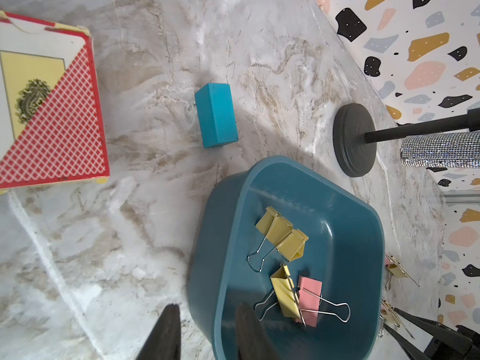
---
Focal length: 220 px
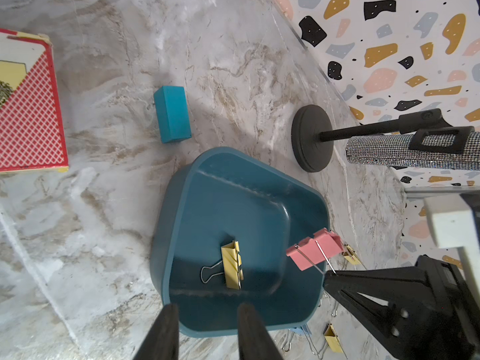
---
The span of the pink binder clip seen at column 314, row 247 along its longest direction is 47 mm.
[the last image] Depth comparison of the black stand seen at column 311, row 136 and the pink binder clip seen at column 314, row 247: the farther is the black stand.
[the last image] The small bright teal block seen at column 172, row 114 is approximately 33 mm in width.
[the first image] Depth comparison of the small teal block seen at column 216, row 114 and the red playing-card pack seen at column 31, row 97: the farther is the small teal block.
